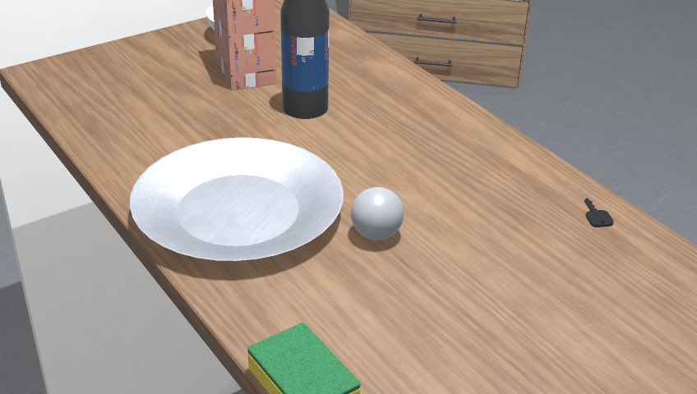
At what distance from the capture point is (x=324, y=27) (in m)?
1.174

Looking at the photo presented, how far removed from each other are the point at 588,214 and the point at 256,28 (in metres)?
0.490

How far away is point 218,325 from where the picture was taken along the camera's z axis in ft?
3.018

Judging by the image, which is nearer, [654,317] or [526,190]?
[654,317]

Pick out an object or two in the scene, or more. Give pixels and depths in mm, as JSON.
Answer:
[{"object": "ball", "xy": [377, 213], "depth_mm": 996}, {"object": "key", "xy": [597, 216], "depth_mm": 1073}]

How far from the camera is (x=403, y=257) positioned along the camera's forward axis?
101.1 centimetres

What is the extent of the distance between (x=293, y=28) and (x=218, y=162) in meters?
0.190

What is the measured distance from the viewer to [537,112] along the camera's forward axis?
123.37 inches

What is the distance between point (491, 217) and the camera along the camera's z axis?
1072mm

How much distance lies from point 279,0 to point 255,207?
565 mm

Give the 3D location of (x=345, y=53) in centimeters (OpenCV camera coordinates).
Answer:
(-0.4, -20.7, 138.7)

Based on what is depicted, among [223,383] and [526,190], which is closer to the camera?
[526,190]

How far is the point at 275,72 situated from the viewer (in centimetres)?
129.8

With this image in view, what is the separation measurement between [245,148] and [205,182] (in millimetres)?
69

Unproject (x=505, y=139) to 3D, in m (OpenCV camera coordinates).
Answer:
(0.197, -0.072, 1.206)

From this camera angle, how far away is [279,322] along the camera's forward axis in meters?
0.925

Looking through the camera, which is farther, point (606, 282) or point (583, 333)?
point (606, 282)

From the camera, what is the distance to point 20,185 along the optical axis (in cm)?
154.4
